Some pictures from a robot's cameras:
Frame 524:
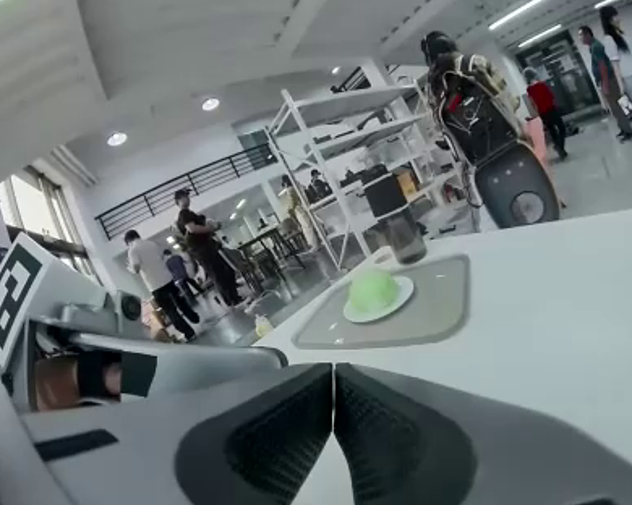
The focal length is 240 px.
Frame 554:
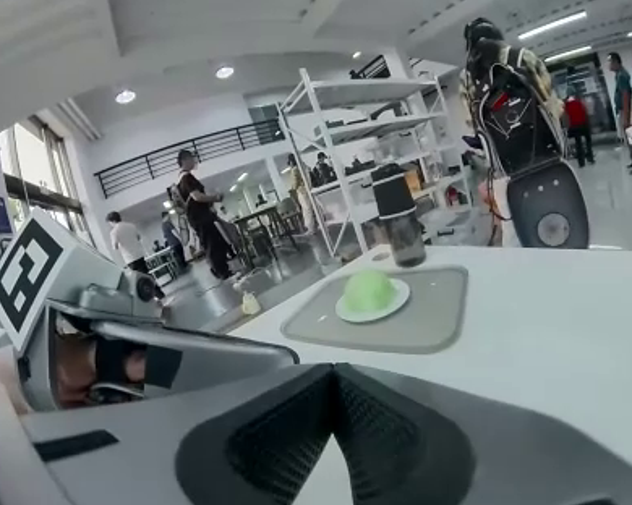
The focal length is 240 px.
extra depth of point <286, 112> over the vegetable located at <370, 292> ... 1.79 m.
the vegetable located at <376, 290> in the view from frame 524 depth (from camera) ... 0.44 m.
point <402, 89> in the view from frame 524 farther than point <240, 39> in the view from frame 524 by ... 0.59 m.
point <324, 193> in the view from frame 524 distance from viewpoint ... 2.38 m.
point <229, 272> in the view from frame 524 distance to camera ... 3.42 m.
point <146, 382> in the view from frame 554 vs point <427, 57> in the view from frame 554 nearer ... Point <146, 382> in the view from frame 554.
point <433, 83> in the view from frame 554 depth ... 2.45 m.
